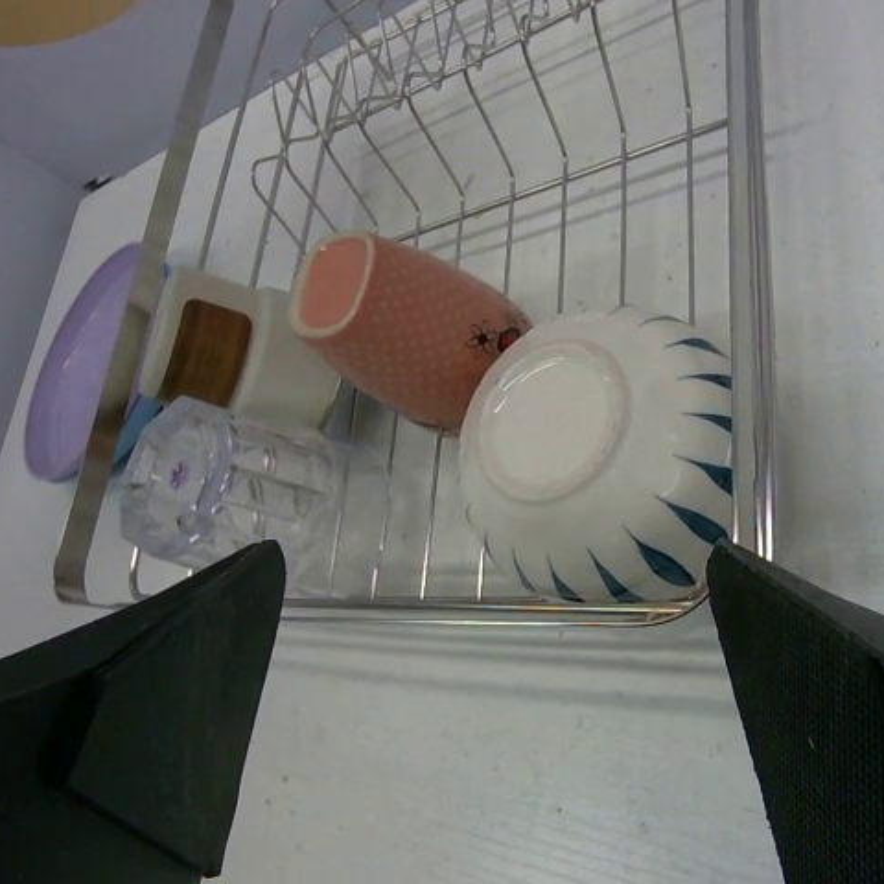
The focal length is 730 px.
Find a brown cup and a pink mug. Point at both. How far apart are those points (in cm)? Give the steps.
Brown cup: pixel (220, 360), depth ≈ 32.5 cm
Pink mug: pixel (407, 330), depth ≈ 25.9 cm
Gap in the image plane ≈ 9.3 cm
Depth gap = 32.5 - 25.9 = 6.6 cm
Total distance = √(gap in the image plane² + depth gap²) = √(9.3² + 6.6²) = 11.4 cm
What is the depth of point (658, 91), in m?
0.353
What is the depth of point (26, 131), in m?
0.742
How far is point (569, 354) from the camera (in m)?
0.235
